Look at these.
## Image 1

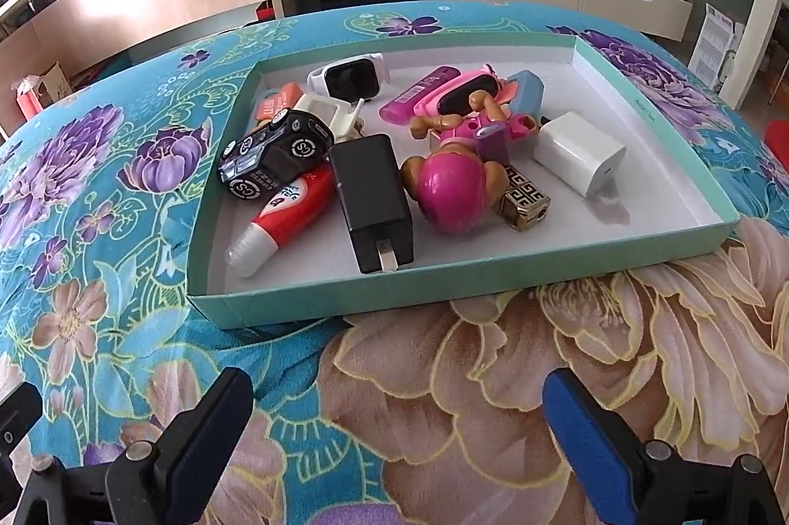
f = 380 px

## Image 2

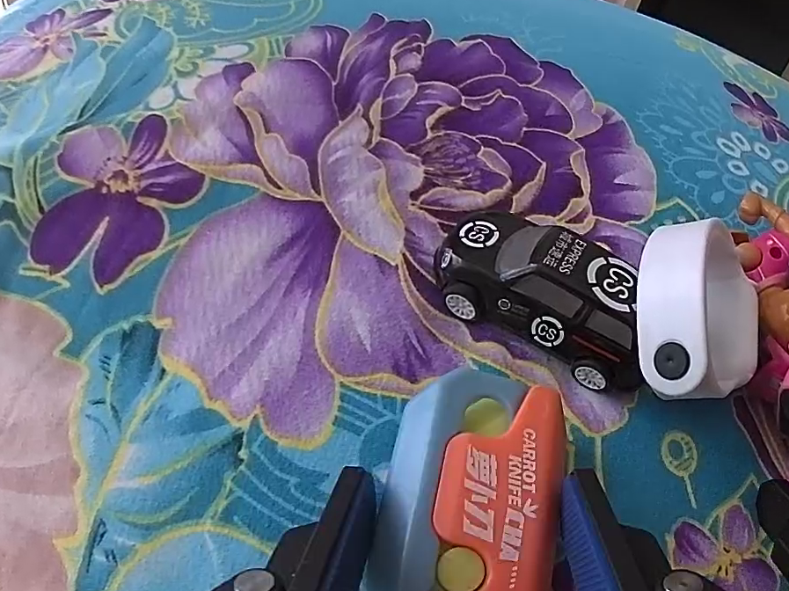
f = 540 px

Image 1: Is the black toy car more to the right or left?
left
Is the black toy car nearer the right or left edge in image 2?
right
